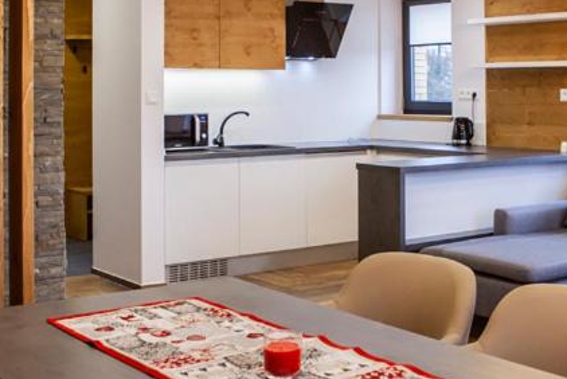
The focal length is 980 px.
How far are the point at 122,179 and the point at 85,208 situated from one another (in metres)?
1.88

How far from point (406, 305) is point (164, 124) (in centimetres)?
431

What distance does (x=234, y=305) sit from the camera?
2.76m

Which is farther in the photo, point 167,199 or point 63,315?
point 167,199

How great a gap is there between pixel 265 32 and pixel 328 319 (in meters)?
5.16

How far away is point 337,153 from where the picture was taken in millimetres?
7551

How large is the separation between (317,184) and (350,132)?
1.15m

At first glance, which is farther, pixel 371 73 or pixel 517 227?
pixel 371 73

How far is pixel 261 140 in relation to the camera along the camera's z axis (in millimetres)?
7891

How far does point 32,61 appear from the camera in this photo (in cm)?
352

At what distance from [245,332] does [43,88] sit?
1676 mm

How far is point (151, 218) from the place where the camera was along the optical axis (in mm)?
6490

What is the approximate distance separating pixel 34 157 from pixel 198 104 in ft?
12.8

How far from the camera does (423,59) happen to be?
27.5 ft

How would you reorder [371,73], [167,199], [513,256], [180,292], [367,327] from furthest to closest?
[371,73] > [167,199] > [513,256] > [180,292] > [367,327]

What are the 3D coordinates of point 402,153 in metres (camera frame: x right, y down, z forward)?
(0.88, -0.26, 7.19)

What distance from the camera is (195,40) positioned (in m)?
7.09

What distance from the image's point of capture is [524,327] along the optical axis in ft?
8.39

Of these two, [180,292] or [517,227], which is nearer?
[180,292]

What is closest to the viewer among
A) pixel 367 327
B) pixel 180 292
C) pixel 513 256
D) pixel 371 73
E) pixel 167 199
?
pixel 367 327

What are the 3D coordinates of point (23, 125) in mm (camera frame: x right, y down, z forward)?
(-897, -221, 3417)

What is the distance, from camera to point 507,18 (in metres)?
6.78

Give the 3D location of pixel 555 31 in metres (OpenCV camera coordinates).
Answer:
(1.90, -1.10, 6.75)
